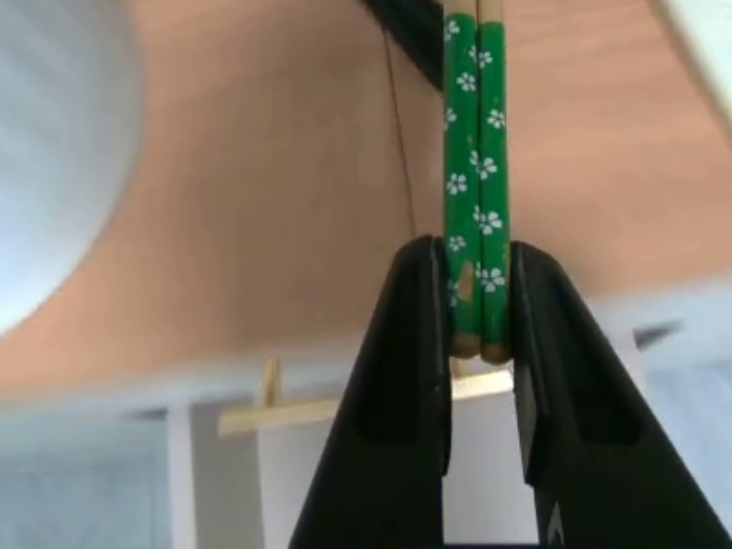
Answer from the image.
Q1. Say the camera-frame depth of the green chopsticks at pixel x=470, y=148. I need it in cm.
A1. 14.0 cm

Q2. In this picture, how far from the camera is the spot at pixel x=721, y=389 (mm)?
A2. 849 mm

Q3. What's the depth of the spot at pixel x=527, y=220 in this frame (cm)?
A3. 19.8 cm

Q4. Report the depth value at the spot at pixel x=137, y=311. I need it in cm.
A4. 21.6 cm

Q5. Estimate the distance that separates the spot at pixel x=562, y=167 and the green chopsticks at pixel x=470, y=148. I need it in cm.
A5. 7.6 cm

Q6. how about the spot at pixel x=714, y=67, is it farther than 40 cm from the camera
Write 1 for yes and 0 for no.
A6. 0

